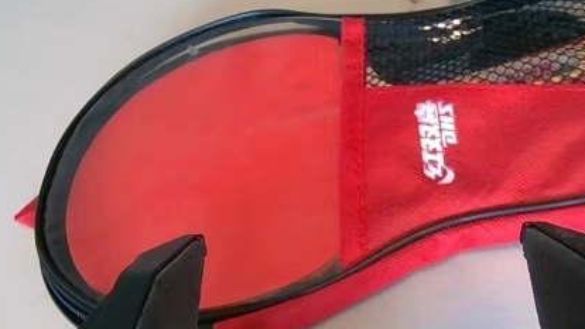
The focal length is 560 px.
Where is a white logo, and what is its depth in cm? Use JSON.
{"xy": [434, 117], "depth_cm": 21.9}
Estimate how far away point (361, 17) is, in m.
0.256
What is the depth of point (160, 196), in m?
0.246
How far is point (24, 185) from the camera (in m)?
0.282
